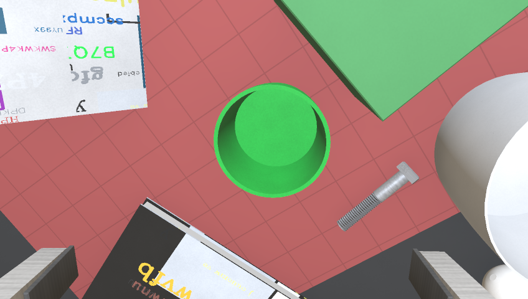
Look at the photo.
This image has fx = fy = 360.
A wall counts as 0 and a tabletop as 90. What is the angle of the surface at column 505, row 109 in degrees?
2°
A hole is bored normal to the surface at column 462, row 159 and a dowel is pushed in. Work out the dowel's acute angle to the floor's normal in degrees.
88°
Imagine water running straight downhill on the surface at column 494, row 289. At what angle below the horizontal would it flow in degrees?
69°
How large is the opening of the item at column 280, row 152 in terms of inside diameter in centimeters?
5.1 cm
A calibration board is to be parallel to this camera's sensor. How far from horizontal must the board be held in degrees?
17°
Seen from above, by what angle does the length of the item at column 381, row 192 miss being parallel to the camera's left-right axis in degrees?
45°
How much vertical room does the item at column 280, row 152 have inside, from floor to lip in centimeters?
3.5 cm
